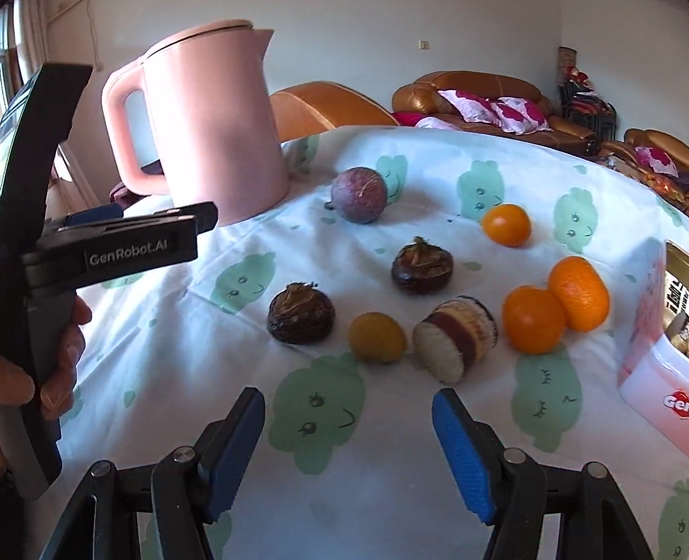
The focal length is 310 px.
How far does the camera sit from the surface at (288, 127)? The surface at (288, 127) sits 50.2 in from the camera.
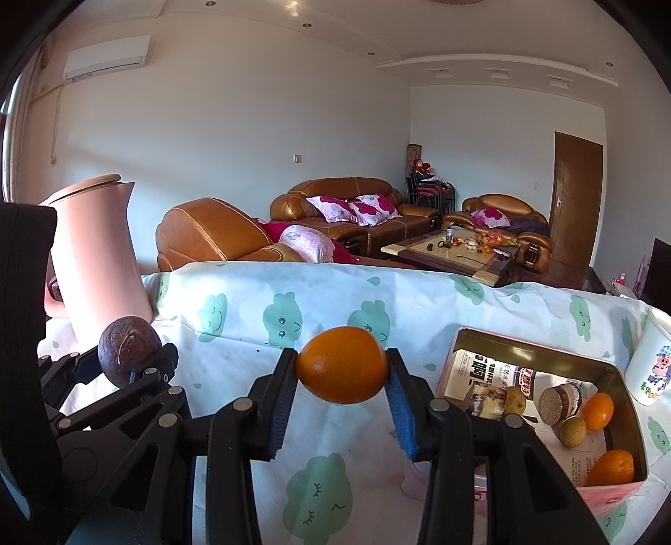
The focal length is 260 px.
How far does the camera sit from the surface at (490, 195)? The surface at (490, 195) sits 128.0 in from the camera.
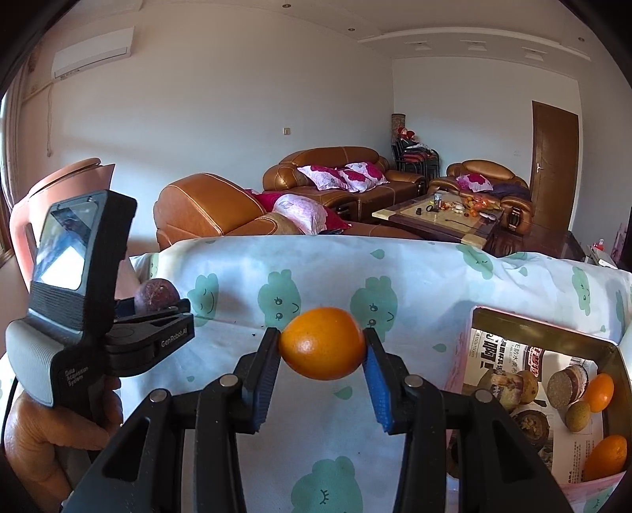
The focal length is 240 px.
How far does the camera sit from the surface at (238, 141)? The surface at (238, 141) sits 83.2 in from the camera.
